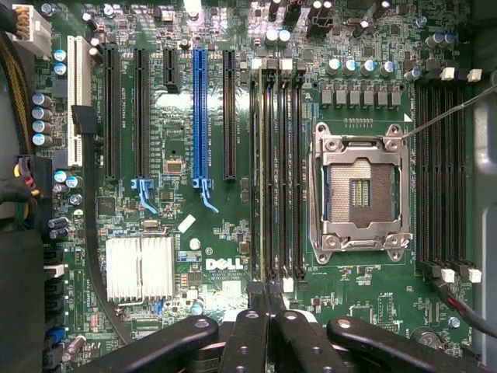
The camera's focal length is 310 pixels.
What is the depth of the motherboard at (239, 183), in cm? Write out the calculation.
Physical span ≈ 30.0 cm
Endpoints: (54, 185), (469, 181)
Span in the image = sqrt((469 - 54)^2 + (185 - 181)^2) = 415 px
Distance = focal length * physical span / span in the image = 310 * 30.0 / 415 = 22.4 cm
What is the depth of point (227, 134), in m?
0.216
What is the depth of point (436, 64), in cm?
22.7
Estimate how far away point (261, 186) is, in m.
0.216
